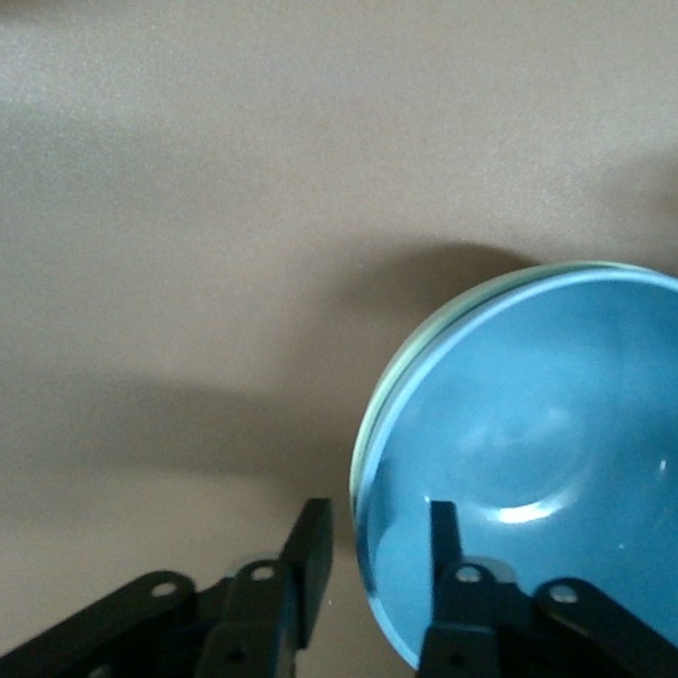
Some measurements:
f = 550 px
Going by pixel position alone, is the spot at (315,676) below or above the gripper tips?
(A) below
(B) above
A
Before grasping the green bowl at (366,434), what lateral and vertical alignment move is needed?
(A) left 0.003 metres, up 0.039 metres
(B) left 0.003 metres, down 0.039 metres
A
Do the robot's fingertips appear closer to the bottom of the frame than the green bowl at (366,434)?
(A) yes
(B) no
A
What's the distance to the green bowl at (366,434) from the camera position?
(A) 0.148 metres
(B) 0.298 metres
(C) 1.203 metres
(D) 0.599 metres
A
